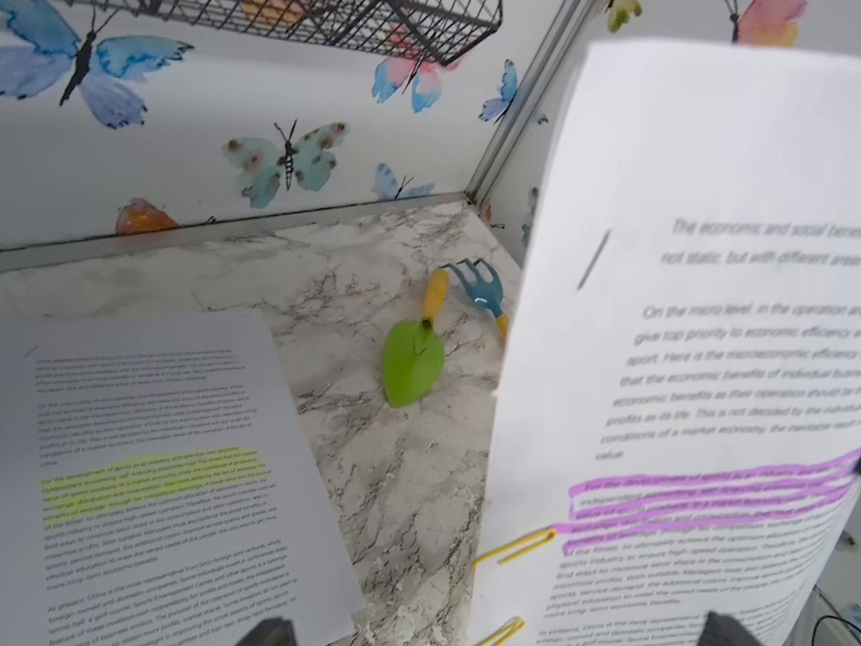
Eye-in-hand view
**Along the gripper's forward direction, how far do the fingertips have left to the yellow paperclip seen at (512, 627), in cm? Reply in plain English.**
Projected onto the approach axis, the distance from the fingertips to the yellow paperclip seen at (512, 627) comes to 6 centimeters.

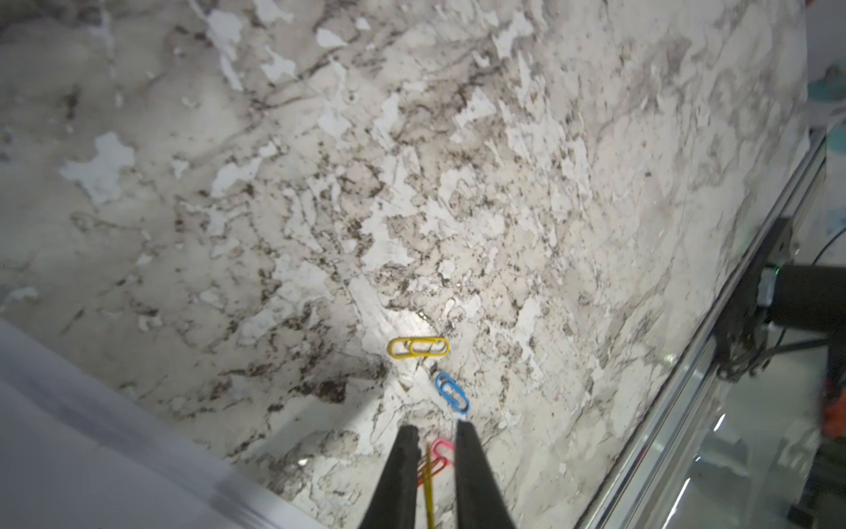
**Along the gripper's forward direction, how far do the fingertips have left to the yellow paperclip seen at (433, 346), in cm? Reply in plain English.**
Projected onto the approach axis, the distance from the fingertips to the yellow paperclip seen at (433, 346) comes to 4 centimeters.

